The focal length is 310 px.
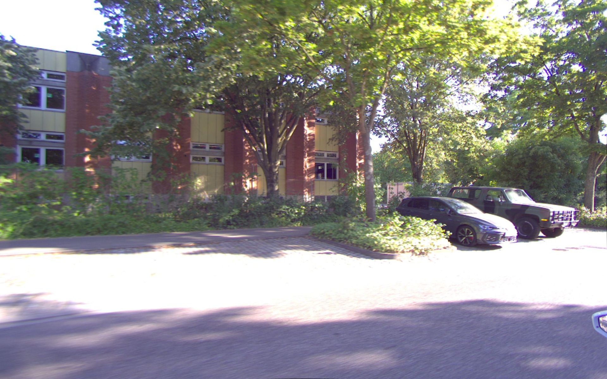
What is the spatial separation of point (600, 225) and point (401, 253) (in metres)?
15.0

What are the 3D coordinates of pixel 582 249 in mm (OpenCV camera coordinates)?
(8365, 1688, 9402)

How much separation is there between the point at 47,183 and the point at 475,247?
1445 centimetres

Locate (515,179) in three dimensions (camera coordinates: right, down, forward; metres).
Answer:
(16.65, -0.93, 24.74)

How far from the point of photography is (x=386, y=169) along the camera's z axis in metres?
66.7

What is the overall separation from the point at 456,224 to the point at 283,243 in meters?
5.78

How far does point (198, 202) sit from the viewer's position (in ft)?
43.5

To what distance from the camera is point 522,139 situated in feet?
76.0

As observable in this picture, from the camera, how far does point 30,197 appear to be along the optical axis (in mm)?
10717

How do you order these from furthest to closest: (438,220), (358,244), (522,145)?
(522,145) → (438,220) → (358,244)

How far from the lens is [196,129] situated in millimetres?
22357

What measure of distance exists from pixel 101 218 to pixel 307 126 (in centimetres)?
1754

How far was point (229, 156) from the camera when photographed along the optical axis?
902 inches

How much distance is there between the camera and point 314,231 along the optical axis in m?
10.8

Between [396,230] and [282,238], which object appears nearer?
[396,230]

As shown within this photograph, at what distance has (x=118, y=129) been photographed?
12454 millimetres

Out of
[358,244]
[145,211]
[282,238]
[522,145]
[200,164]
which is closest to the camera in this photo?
[358,244]

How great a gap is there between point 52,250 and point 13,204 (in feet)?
12.7

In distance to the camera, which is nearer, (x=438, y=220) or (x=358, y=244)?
(x=358, y=244)

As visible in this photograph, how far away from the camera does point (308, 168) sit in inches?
998

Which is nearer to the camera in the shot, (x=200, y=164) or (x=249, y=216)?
(x=249, y=216)

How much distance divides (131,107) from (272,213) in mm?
8024

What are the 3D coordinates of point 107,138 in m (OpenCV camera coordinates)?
(-8.30, -2.15, 13.07)
